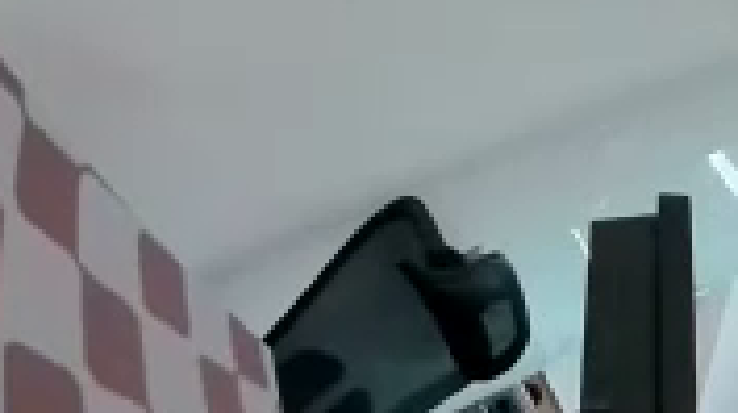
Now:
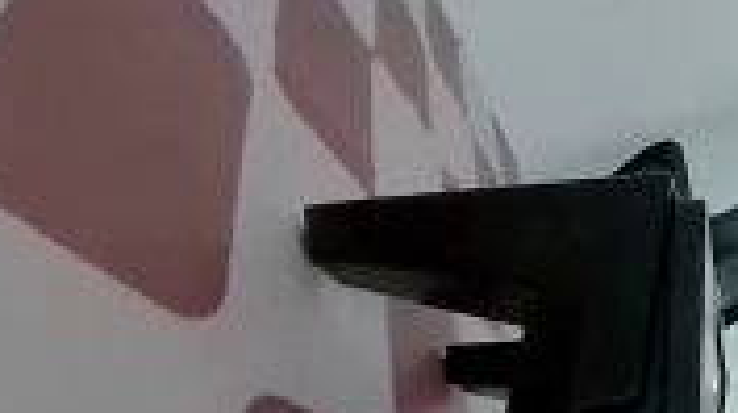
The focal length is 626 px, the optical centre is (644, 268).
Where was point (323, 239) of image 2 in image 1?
out of view
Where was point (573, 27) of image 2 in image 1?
[307, 85]
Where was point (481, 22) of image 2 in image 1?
[209, 91]
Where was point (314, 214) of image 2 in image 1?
out of view
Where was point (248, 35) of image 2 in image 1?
out of view
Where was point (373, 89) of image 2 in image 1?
out of view
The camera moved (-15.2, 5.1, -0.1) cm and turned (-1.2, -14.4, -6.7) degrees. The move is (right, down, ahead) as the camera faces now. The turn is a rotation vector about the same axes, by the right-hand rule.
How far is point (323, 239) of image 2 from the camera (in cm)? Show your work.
In image 1: out of view, so can't triangulate
Depth by eye ≈ 14.5 cm
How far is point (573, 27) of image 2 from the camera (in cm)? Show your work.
In image 1: (307, 85)
Lens distortion: too large to triangulate
Depth by eye ≈ 110.9 cm
